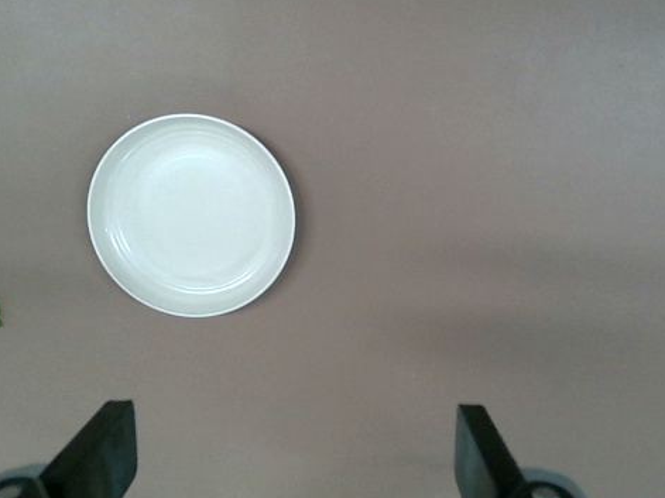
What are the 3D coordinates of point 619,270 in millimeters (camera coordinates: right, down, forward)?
(297, 22, 563)

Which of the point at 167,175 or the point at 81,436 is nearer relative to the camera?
the point at 81,436

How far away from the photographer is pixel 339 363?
0.587 metres

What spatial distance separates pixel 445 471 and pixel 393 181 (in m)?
0.332

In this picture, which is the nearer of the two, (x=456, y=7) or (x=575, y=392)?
(x=456, y=7)

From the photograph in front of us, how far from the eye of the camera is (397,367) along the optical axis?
0.589 meters

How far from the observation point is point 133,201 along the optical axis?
535mm

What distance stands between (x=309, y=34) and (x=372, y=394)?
0.375 m

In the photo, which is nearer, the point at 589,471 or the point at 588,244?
the point at 588,244

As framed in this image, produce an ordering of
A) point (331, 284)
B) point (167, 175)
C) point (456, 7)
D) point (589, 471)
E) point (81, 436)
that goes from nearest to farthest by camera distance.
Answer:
point (81, 436)
point (456, 7)
point (167, 175)
point (331, 284)
point (589, 471)

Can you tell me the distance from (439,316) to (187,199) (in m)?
0.284

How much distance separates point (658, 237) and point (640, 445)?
23.7 cm

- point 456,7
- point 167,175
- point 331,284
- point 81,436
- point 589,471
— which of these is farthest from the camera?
point 589,471

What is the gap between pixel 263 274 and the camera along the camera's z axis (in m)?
0.548

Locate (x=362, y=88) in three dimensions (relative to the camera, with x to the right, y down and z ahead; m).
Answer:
(0.028, -0.155, 0.516)

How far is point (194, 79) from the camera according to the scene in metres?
0.512

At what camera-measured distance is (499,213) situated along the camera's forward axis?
0.548 metres

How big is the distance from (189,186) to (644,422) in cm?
55.0

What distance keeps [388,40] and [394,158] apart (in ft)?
0.369

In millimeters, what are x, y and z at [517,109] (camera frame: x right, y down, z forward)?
(180, -136, 522)

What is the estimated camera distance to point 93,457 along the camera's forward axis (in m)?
0.127

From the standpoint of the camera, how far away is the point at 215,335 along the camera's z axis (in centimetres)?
57.8

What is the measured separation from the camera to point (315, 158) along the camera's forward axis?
1.747 ft
